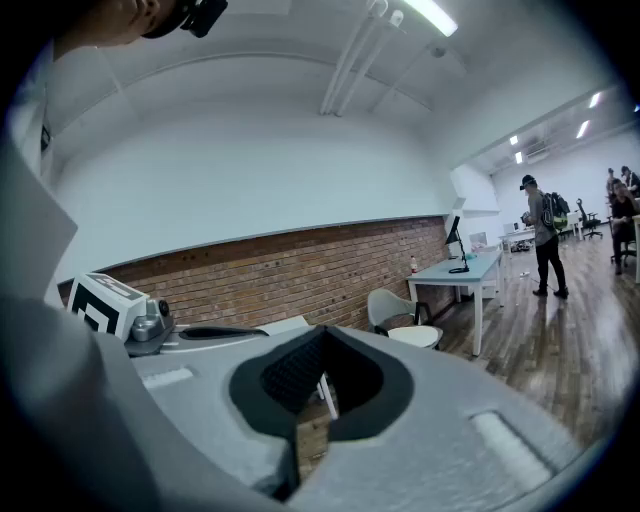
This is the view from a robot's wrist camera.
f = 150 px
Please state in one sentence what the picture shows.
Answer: The picture shows a fisheye view from a gripper in an office-like room with furniture, a partly brick wall and several people on the right.
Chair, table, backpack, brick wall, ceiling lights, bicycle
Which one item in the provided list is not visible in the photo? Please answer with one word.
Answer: Bicycle
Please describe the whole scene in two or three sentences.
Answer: A wide-angle view, with grey gripper parts in the foreground, shows an indoor room with white walls, a band of exposed brick and a wood-look floor. A pale chair stands beside a light-coloured table that holds a black stand-like object, and a cube with a black-and-white pattern is visible at the left. On the right, a person wearing a cap and a backpack stands in an open area, with other people and desks farther back.
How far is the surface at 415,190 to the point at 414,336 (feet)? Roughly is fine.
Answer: about 6 feet
